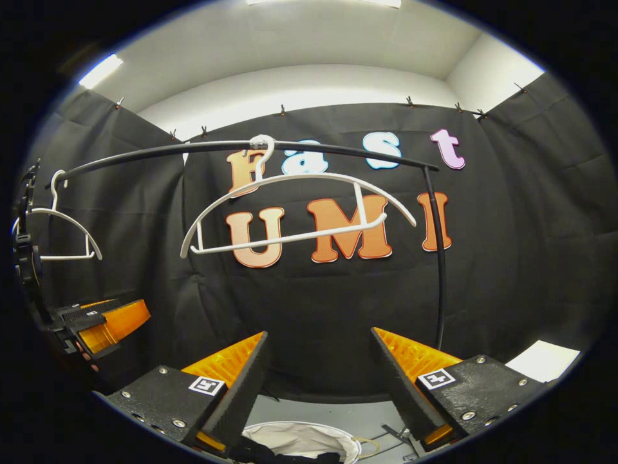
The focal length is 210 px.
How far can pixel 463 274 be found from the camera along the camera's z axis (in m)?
0.793

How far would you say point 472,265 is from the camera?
78.5cm

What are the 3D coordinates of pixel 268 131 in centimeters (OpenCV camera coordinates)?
(-23.9, -67.0, 106.7)

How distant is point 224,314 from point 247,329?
148 millimetres

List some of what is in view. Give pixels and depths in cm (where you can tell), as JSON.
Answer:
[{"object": "hamper", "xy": [302, 440]}, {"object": "rail", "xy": [311, 146], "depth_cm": 34.2}]

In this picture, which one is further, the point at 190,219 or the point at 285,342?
the point at 190,219

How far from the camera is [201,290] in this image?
2.972ft

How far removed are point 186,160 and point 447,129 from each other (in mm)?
1638

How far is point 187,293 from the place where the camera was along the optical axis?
2.843ft

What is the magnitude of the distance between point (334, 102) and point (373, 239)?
0.971 meters

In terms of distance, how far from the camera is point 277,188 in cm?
103.2

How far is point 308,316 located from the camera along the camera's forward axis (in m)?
0.846

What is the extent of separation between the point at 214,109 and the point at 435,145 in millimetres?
1509

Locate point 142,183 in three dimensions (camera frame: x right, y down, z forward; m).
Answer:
(-0.889, -0.301, 0.803)

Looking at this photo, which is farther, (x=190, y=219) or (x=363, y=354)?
(x=190, y=219)

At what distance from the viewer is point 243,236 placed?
102.2cm

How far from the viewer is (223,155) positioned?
110.7cm
